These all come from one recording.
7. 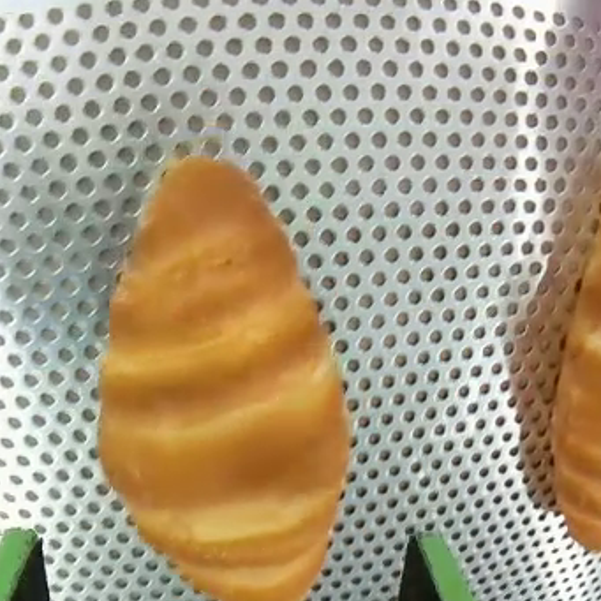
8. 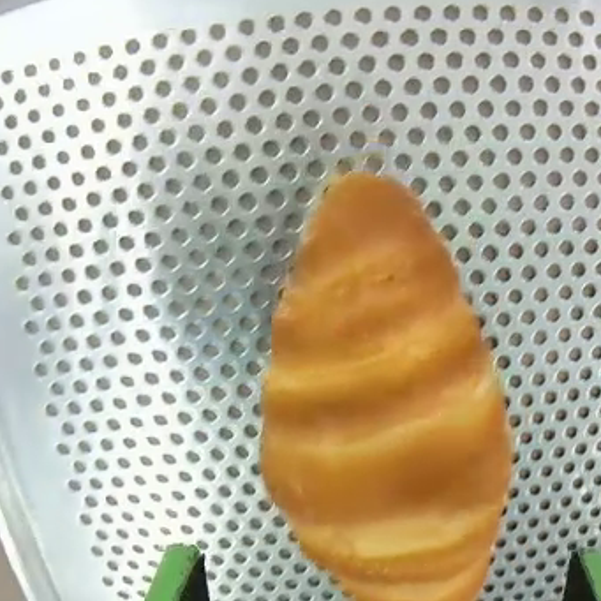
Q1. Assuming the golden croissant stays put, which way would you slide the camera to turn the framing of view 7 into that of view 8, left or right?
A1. left

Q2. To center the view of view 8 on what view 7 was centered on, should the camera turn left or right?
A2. right

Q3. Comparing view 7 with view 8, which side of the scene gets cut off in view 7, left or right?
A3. left

